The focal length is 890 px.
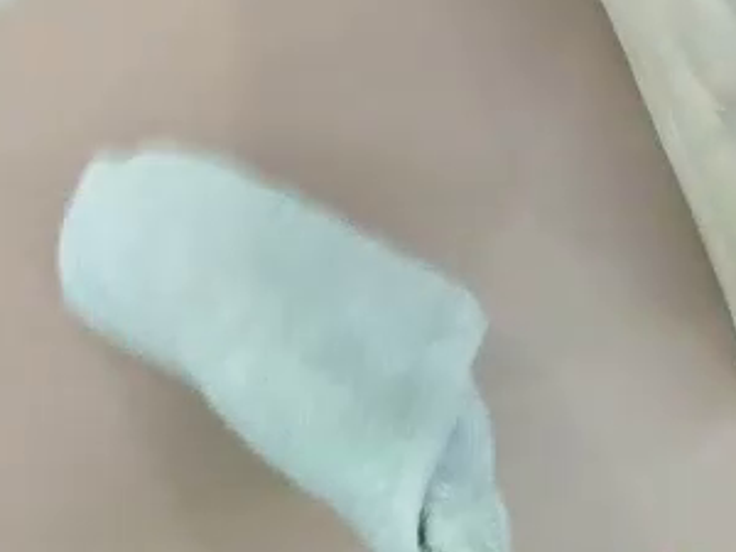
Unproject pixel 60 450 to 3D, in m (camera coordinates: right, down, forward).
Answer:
(-0.146, 0.081, 0.398)

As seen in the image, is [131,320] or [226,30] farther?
[226,30]

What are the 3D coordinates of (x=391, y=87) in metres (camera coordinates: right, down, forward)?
(0.011, -0.087, 0.402)

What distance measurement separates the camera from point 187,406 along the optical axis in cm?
39.8

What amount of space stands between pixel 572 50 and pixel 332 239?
15.4 cm

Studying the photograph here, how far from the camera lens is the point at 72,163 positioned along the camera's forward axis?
1.321 ft

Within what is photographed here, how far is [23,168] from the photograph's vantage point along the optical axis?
40.3 centimetres

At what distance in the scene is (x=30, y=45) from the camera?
40.5 centimetres

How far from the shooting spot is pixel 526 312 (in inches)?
15.66

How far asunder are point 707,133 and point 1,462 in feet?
1.186

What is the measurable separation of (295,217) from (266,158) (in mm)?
61

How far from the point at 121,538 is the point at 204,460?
0.057 meters

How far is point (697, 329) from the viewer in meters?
0.397

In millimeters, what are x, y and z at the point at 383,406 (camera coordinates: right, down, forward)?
(4, 36, 243)

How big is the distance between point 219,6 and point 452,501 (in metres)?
0.282

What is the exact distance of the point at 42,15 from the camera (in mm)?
406

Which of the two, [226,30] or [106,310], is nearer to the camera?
[106,310]

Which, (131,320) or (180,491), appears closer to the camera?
(131,320)

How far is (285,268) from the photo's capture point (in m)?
0.317

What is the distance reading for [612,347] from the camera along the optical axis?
0.397 m

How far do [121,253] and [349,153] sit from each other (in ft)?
0.376
